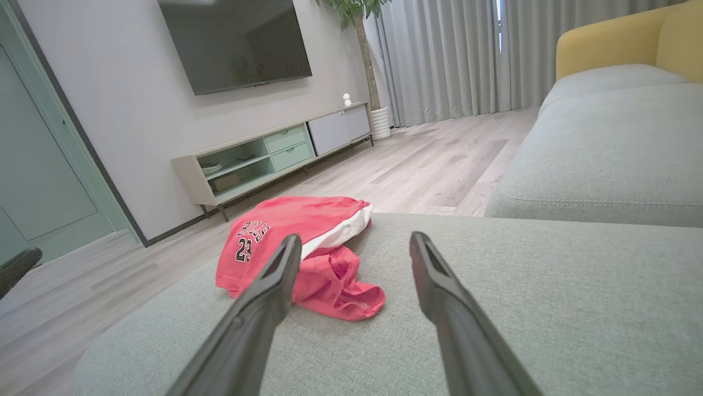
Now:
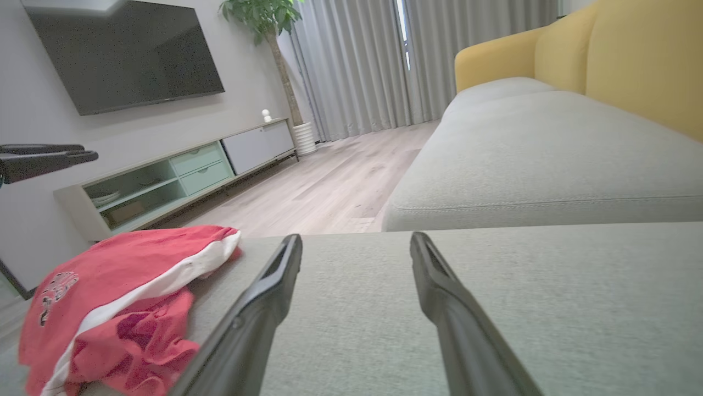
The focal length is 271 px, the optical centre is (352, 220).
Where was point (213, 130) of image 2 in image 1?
[298, 111]
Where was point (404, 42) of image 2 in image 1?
[498, 22]
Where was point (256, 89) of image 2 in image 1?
[339, 73]
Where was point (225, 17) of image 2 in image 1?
[316, 1]
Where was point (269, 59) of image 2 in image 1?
[354, 43]
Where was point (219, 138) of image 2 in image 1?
[305, 121]
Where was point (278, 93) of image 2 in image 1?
[359, 77]
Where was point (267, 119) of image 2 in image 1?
[347, 102]
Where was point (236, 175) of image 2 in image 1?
[317, 156]
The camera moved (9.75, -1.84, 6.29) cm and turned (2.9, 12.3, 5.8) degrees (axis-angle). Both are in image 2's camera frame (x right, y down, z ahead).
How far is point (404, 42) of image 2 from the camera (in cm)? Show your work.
Same point in image 1: (498, 22)
Lens distortion: small
With the camera's turn undone = (498, 22) rotated by (-2.9, -12.3, -5.8) degrees = (409, 47)
Disparity in x = 409 - 404 = 5 px, too small to triangulate
Depth ≈ 310.1 cm
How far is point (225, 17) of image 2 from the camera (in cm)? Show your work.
Same point in image 1: (316, 1)
Lens distortion: small
With the camera's turn undone = (316, 1) rotated by (-2.9, -12.3, -5.8) degrees = (234, 18)
Disparity in x = 234 - 225 = 9 px, too small to triangulate
Depth ≈ 264.3 cm
